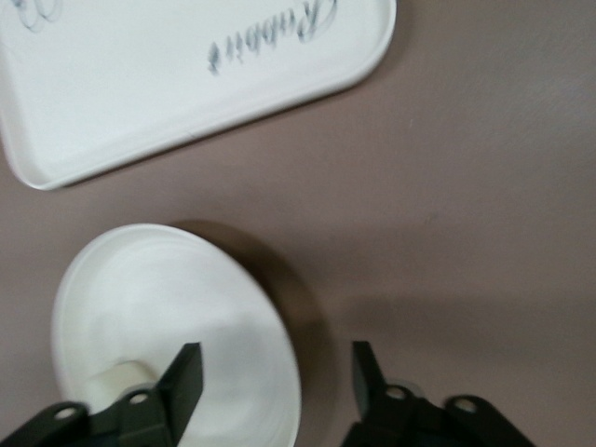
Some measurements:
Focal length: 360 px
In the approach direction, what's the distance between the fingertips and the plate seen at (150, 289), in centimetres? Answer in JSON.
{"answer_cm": 8.4}
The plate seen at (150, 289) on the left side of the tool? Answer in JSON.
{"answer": true}
